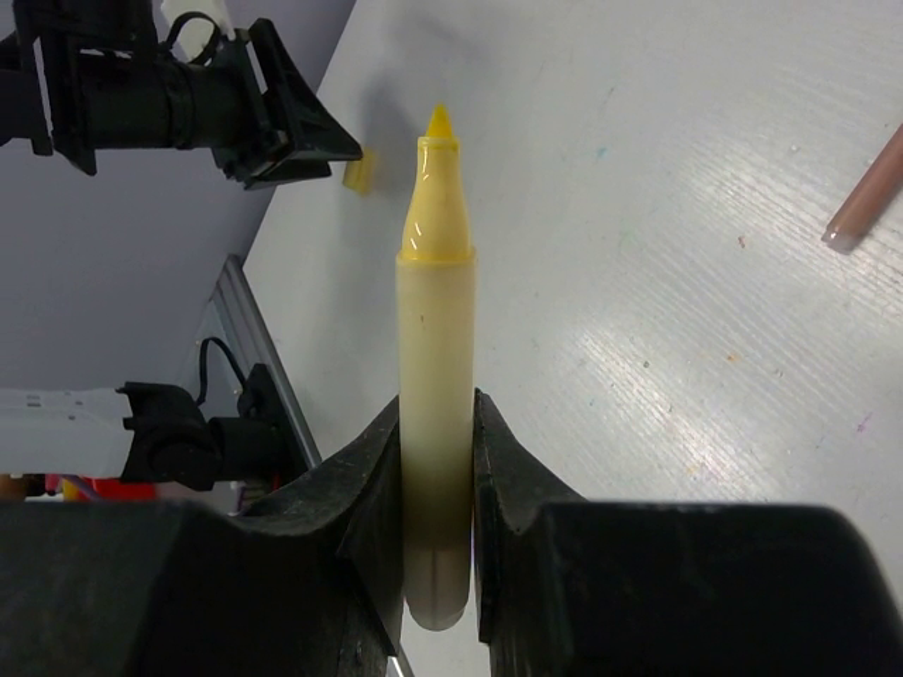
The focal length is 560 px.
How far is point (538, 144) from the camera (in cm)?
36.4
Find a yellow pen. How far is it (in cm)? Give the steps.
Position in the image: (438, 257)
Opposite edges: (400, 368), (471, 368)
Size in pixels = 471 - 400 = 71 px
Real size: about 1.3 cm
Depth = focal length * real size / size in pixels = 560 * 1.3 / 71 = 10.3 cm
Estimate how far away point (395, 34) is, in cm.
50.7
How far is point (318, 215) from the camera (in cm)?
57.4
